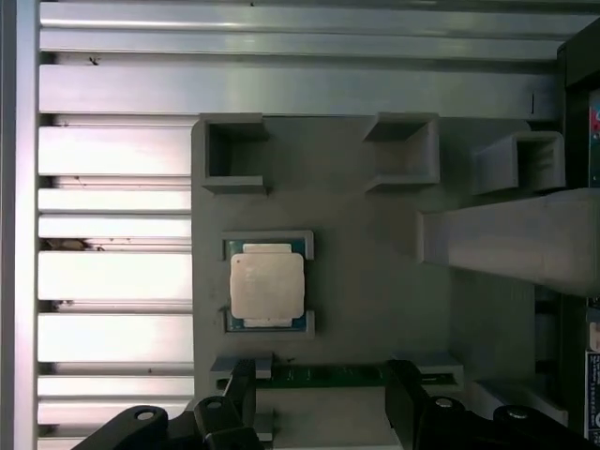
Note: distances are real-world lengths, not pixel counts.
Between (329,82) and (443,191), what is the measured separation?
3.96 inches

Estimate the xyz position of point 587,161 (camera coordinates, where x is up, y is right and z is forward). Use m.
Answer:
(0.042, 0.175, 0.222)

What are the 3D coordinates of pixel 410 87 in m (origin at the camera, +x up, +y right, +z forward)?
(0.092, 0.072, 0.239)

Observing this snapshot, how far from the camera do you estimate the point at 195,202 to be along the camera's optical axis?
0.753ft

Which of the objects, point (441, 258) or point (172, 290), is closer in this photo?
point (441, 258)

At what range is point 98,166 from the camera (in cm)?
23.5

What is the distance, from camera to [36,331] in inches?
9.22

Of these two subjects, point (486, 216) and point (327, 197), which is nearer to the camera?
point (486, 216)

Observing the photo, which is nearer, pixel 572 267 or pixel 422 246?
pixel 572 267

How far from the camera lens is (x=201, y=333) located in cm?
22.9

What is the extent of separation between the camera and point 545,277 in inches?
4.28

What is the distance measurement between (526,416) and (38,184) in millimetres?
278

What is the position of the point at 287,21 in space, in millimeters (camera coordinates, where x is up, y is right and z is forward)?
(136, -7, 239)

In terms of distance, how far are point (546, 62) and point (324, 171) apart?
0.540 ft

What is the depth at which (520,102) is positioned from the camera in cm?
24.1

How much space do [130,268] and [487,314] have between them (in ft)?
0.750

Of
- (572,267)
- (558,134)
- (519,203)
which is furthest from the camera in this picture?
(558,134)

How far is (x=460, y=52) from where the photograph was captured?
241mm

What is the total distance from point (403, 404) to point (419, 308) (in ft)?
0.383

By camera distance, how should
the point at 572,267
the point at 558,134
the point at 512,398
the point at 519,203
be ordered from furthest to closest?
the point at 512,398 > the point at 558,134 > the point at 519,203 > the point at 572,267

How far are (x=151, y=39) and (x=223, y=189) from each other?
117mm

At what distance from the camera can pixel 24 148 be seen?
0.233m

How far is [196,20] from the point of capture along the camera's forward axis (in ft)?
0.778
